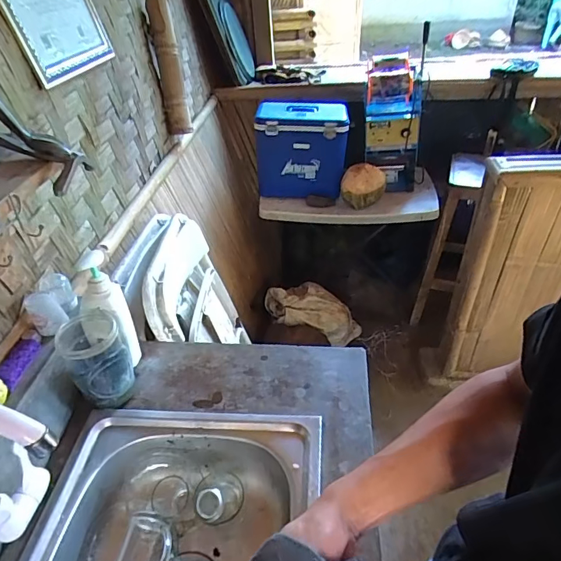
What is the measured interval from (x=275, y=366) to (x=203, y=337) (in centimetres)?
30.7

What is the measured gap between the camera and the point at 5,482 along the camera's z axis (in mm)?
577

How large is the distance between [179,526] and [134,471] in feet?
0.387

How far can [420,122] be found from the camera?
1815 millimetres

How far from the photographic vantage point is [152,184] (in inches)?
50.49

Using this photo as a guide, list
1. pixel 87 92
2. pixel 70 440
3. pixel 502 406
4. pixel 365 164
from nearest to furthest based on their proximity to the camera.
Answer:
pixel 502 406, pixel 70 440, pixel 87 92, pixel 365 164

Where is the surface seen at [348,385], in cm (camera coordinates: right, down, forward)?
(12.1, 18.8, 78.6)

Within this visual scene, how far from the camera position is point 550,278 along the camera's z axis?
1455mm

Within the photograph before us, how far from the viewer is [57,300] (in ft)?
2.600

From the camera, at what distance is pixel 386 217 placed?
5.802 feet

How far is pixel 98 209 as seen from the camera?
1044 mm

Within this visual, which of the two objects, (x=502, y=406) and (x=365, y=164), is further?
(x=365, y=164)

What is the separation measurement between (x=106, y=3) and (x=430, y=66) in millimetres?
1563

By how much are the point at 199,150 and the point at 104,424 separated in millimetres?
1212

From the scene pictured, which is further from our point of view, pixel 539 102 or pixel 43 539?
pixel 539 102

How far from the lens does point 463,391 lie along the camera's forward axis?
472 millimetres

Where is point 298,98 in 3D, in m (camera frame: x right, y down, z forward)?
(0.075, -0.772, 1.859)

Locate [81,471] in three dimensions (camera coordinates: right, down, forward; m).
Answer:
(-0.316, 0.302, 0.696)

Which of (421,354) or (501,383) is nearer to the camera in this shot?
(501,383)

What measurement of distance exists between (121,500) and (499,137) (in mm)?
2134

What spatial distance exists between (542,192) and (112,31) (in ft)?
4.233

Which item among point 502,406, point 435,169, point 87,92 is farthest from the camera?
point 435,169

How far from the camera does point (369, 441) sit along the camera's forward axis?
70.2 centimetres
